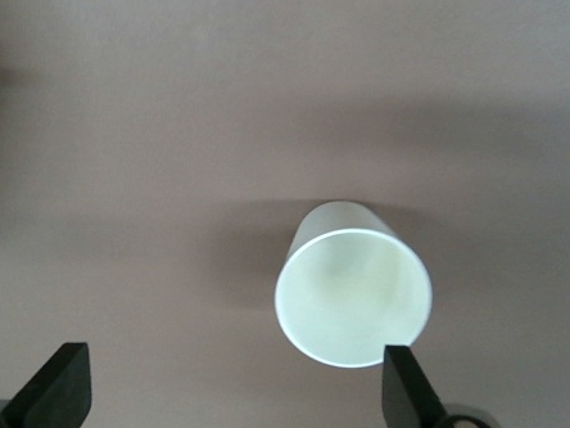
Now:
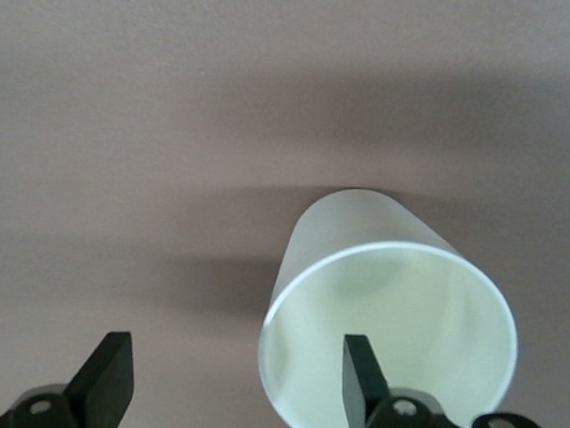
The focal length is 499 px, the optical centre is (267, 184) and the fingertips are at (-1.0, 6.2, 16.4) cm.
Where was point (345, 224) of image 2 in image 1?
[328, 222]
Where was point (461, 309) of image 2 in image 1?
[403, 283]
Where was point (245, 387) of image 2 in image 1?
[260, 340]
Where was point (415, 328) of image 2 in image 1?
[377, 295]
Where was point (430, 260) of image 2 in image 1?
[382, 244]
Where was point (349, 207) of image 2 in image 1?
[333, 212]
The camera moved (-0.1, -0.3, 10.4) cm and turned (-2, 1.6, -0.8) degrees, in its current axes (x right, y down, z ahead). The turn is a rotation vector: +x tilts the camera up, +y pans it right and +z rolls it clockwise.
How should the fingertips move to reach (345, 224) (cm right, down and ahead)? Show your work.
In image 1: (328, 222)
Lens distortion: small
With the camera's turn undone = (328, 222) rotated by (2, -1.6, 0.8) degrees = (313, 205)
Disparity in x = 313 - 345 = -32 px
Pixels from centre = 313 - 267 = 46 px
Depth = (focal length * move right - pixels from centre * move ahead) / disparity = (499 * (-0.1) - 46 * 10.4) / (-32) = (-49.9 - 478.4) / (-32) = -528.3 / (-32) = 16.5 cm
Right of the camera = (x - centre x) * depth / focal length = (345 - 267) * 16.5 / 499 = 2.6 cm
Down from the camera = (y - centre y) * depth / focal length = (224 - 184) * 16.5 / 499 = 1.3 cm
Offset = (right, down, depth) - fingertips = (2.6, 1.3, 16.5) - (-1.0, 6.2, 16.4) = (3.6, -4.9, 0.1) cm
Would closing now pinch that exact spot? no
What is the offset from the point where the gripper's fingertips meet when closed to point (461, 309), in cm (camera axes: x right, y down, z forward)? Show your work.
In image 1: (403, 283)
Lens distortion: small
With the camera's turn undone = (403, 283) rotated by (2, -1.6, 0.8) degrees = (386, 266)
Disparity in x = 386 - 461 = -75 px
Pixels from centre = 386 - 267 = 119 px
Depth = (focal length * move right - pixels from centre * move ahead) / disparity = (499 * (-0.1) - 119 * 10.4) / (-75) = (-49.9 - 1237.6) / (-75) = -1287.5 / (-75) = 17.2 cm
Right of the camera = (x - centre x) * depth / focal length = (461 - 267) * 17.2 / 499 = 6.7 cm
Down from the camera = (y - centre y) * depth / focal length = (309 - 184) * 17.2 / 499 = 4.3 cm
Offset = (right, down, depth) - fingertips = (6.7, 4.3, 17.2) - (-1.0, 6.2, 16.4) = (7.7, -1.9, 0.8) cm
Would closing now pinch that exact spot? no
